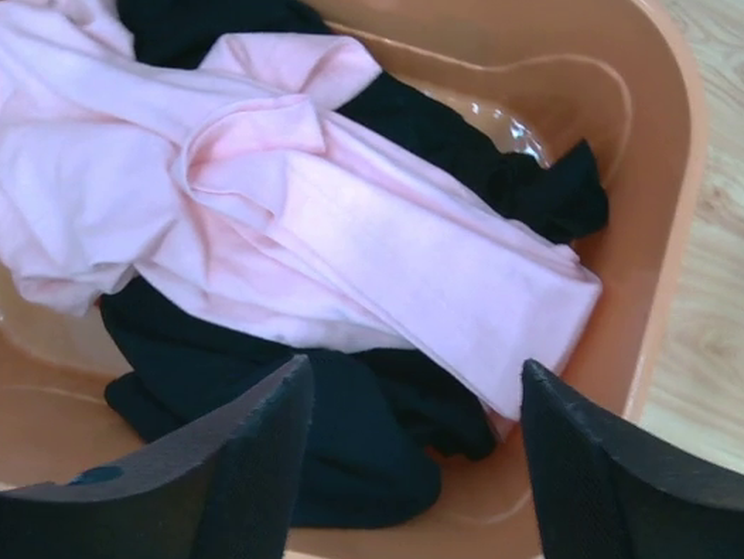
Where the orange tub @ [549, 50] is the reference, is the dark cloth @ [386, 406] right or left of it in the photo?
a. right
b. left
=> b
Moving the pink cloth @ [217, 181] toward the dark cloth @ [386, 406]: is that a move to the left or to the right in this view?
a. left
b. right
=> b
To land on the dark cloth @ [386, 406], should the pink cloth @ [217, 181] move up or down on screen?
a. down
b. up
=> a
